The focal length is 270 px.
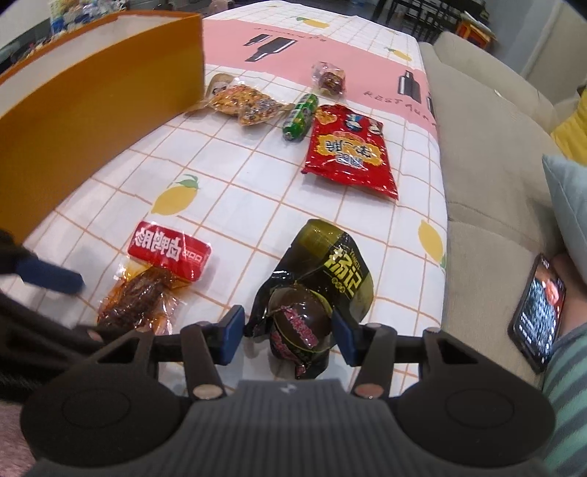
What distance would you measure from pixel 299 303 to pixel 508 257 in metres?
0.289

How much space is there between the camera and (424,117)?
346 millimetres

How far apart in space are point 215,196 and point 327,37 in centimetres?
54.1

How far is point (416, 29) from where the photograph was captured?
2576 mm

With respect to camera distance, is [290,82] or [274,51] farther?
[274,51]

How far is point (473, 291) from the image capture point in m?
0.225

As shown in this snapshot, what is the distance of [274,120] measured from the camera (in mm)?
284

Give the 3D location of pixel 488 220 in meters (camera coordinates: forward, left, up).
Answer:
(0.278, -0.255, 0.034)

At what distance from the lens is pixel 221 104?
0.262 metres

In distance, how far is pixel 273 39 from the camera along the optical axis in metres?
0.442

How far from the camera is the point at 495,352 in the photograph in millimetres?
192

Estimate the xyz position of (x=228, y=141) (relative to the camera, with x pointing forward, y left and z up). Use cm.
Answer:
(26.1, 6.0, 10.8)

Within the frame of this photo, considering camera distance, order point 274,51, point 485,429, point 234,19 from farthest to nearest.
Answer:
point 234,19 → point 274,51 → point 485,429

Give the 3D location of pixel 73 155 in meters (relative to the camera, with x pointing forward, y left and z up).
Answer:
(0.187, 0.198, 0.085)

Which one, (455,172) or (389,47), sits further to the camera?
(389,47)

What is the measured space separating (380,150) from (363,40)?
20.60 inches

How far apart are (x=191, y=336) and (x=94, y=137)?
22.9cm

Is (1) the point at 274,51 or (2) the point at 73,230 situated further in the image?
(1) the point at 274,51

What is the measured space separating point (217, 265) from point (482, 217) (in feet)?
1.020

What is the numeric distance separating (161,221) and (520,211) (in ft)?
1.501

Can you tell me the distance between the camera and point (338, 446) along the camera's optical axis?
0.040 meters

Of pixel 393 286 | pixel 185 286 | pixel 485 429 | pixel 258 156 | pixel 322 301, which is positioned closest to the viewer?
pixel 485 429

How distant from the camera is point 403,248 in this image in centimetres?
22.4
